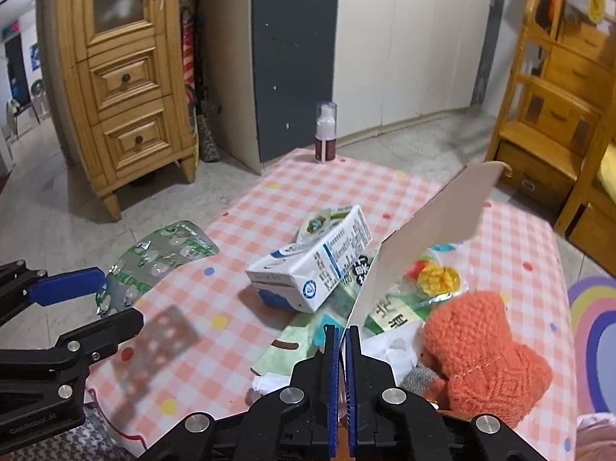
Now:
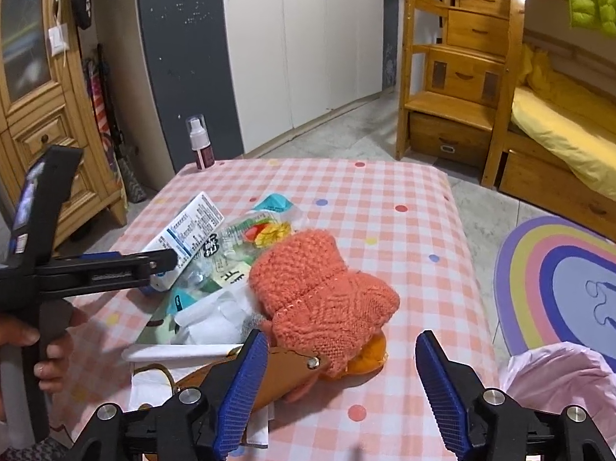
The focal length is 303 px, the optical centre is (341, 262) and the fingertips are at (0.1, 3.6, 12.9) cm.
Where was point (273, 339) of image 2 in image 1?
[446, 401]
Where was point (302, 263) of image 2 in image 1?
[483, 328]
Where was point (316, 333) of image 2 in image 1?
[495, 404]
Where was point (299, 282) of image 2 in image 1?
[480, 348]
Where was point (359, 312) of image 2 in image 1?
[531, 389]
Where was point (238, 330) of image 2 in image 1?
[398, 378]
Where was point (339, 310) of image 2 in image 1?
[515, 384]
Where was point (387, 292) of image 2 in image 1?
[549, 373]
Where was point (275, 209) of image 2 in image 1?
[435, 249]
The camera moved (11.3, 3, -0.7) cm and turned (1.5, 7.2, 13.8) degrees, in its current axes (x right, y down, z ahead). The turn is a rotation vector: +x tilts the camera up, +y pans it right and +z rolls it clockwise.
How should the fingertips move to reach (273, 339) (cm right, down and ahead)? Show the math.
In image 1: (446, 401)
Lens distortion: too large to triangulate
Depth ~ 19.5 cm
Right of the camera ~ -4.5 cm
Down from the camera ~ 5.1 cm
Offset = (right, down, depth) - fingertips = (-4.5, 5.1, 19.5) - (0.1, 3.6, 12.9) = (-4.6, 1.5, 6.6) cm
Is that point where the fingertips would close? no
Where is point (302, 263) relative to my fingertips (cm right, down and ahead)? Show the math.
In image 1: (483, 328)
Lens distortion: too large to triangulate
Depth ~ 21.2 cm
Right of the camera = (x - centre x) * depth / focal length = (302 - 341) * 21.2 / 303 = -2.7 cm
Down from the camera = (y - centre y) * depth / focal length = (263 - 262) * 21.2 / 303 = 0.1 cm
Offset = (right, down, depth) - fingertips = (-2.7, 0.1, 21.2) - (0.1, 3.6, 12.9) = (-2.8, -3.5, 8.3) cm
Is that point where the fingertips would close? no
